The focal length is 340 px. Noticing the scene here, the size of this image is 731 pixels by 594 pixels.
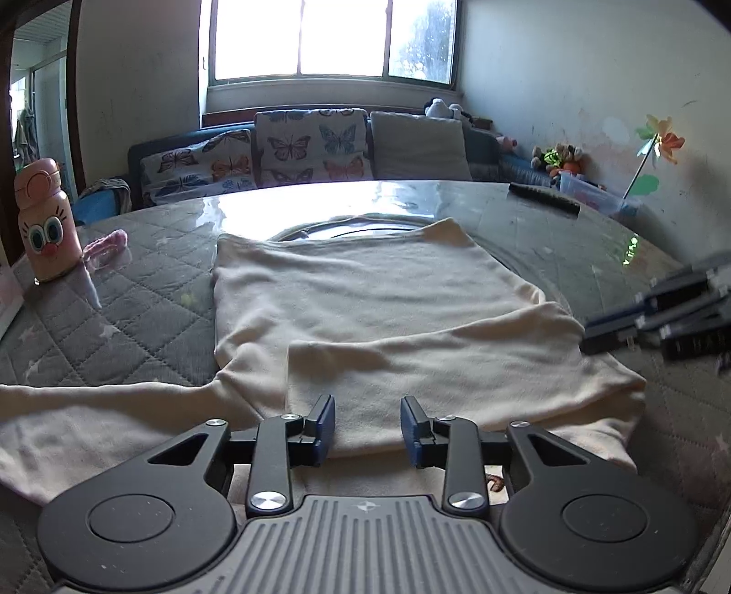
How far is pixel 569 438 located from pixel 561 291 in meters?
0.209

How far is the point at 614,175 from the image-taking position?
1.377 m

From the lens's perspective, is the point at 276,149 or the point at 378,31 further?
the point at 378,31

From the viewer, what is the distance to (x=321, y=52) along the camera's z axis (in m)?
2.034

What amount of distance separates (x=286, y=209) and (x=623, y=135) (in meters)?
1.873

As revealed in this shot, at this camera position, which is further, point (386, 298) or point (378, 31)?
point (378, 31)

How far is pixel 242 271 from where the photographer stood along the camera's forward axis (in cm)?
29.3

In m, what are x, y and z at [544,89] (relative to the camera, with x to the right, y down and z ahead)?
(1.169, -1.539, 1.626)

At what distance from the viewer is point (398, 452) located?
15.8 cm

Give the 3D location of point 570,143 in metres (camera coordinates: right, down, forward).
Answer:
(1.253, -1.102, 1.608)

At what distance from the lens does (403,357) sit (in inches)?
8.20

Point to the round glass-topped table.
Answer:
[570, 228]

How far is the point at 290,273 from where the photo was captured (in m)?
0.307

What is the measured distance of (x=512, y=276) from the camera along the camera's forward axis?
1.050ft

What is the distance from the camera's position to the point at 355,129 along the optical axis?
5.332ft

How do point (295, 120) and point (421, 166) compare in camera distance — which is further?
point (421, 166)

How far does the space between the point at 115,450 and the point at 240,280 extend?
0.180 meters

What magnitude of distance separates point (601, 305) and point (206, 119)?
2.191 m
